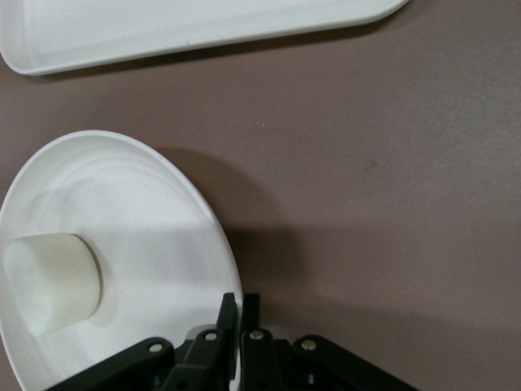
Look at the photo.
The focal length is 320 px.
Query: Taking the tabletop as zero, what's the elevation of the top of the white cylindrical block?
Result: It reaches 0.038 m.
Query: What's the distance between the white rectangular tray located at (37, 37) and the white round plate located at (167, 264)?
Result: The distance is about 0.198 m.
